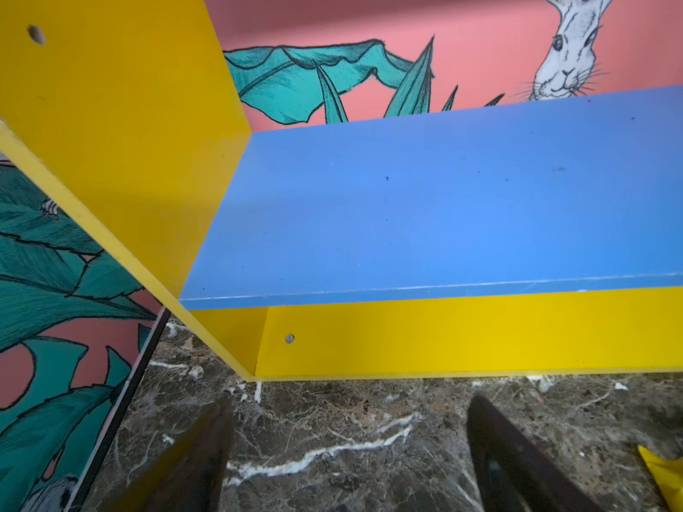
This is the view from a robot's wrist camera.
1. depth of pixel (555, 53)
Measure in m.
~0.326 m
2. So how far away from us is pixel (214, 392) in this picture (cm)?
~29.6 cm
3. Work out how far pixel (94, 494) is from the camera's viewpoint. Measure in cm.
~25.7 cm
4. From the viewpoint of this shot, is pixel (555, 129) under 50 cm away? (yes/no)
yes
